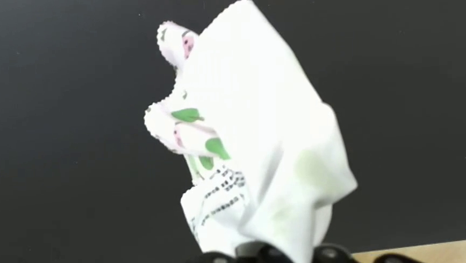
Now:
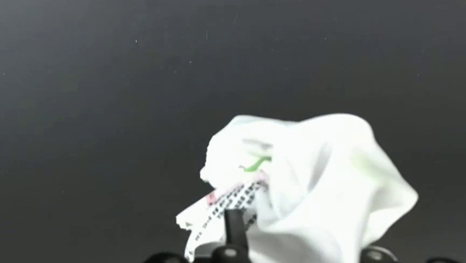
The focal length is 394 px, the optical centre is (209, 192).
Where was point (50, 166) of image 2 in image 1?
[65, 138]
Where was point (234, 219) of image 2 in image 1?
moved
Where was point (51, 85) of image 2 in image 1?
[62, 61]
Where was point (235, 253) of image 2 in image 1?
on the gripper
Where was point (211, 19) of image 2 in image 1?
out of view
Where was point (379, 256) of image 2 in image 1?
on the gripper
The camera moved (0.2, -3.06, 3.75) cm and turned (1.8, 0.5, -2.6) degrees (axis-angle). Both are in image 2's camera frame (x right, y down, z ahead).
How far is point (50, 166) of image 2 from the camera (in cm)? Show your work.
In image 1: (65, 138)
Lens distortion: small
With the camera's turn undone = (65, 138) rotated by (-1.8, -0.5, 2.6) degrees = (64, 144)
Parallax in y = 144 - 166 = -22 px
Pixels from centre = 144 - 192 = -48 px
Depth = (focal length · move down - pixels from centre · move ahead) / parallax = (394 · (-3.06) - (-48) · 3.75) / (-22) = (-1205.64 - (-180)) / (-22) = -1025.64 / (-22) = 46.6 cm
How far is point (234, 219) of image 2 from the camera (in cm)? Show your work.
In image 1: it moved, so can't triangulate
Estimated depth ≈ 15.4 cm
